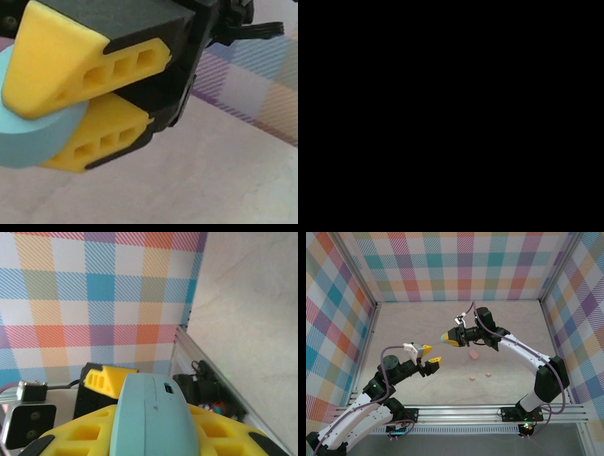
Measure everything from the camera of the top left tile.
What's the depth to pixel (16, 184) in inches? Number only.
19.9
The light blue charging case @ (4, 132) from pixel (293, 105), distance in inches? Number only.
29.0
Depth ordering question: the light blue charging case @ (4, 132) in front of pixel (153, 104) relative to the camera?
Yes
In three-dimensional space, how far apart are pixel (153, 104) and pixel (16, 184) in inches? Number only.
14.6
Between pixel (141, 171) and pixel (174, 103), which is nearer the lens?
pixel (174, 103)
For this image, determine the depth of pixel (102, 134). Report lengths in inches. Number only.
6.8
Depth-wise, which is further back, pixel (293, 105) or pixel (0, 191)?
pixel (293, 105)
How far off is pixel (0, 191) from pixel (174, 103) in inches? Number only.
14.4
